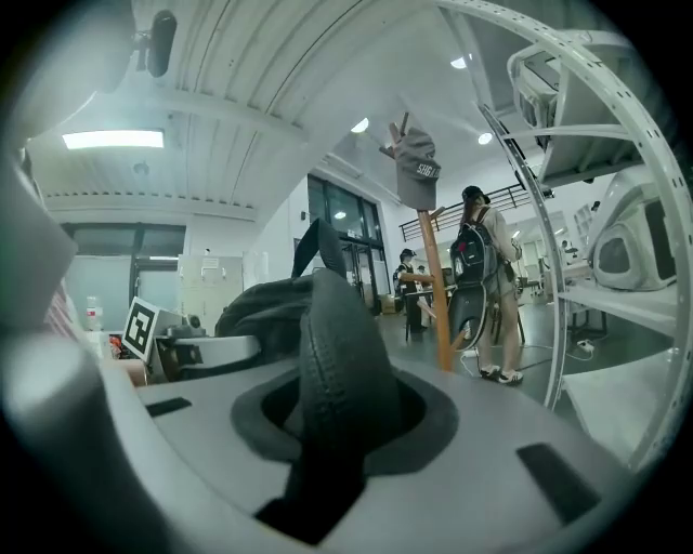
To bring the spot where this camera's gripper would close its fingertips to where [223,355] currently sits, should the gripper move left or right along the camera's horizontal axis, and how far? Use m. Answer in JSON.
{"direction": "left", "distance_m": 0.108}

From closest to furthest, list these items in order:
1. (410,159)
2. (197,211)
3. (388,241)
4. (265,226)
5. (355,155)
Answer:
(410,159)
(197,211)
(265,226)
(355,155)
(388,241)

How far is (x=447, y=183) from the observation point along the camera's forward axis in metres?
4.893

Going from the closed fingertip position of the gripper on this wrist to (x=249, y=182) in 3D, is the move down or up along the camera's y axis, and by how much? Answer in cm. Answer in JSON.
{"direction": "up", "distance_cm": 140.6}

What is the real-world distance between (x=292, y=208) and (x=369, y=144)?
2910mm

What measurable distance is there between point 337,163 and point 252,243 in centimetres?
345.8

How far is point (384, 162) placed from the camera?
4.520 meters

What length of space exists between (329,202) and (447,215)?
413.9 centimetres

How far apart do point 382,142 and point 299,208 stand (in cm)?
299.3

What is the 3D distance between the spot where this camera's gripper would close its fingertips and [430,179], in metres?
0.459

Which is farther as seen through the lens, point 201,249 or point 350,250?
point 350,250

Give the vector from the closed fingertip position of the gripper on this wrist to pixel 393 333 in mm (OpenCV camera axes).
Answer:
(933, 1094, 2822)

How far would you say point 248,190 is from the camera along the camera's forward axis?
7.258ft

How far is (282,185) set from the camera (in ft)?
6.617

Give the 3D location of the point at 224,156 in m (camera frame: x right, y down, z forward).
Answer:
(-1.455, -1.423, 1.448)

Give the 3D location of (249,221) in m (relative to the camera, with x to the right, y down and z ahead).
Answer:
(-1.780, -0.981, 2.722)

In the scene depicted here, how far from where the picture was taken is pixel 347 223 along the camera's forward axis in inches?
196.31

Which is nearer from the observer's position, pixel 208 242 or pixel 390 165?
pixel 208 242

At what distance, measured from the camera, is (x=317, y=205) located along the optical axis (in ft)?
14.190

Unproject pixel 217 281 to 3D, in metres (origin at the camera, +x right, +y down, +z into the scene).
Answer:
(-1.746, 0.113, 1.897)

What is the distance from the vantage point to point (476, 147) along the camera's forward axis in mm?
3551

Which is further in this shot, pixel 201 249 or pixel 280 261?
pixel 280 261

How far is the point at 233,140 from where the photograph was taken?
4.178 ft

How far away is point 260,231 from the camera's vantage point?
9.322 feet

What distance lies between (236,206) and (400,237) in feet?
18.525

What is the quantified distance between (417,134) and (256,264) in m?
2.570

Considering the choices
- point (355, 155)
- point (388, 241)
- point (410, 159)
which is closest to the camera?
point (410, 159)
